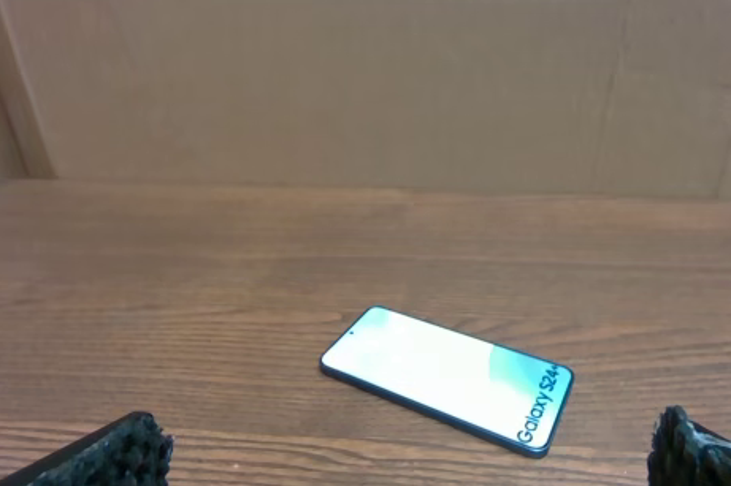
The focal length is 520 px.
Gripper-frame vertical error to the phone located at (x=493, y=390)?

down 14.6 cm

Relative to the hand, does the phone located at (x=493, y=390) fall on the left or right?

right

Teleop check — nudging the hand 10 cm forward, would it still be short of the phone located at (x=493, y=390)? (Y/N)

Y

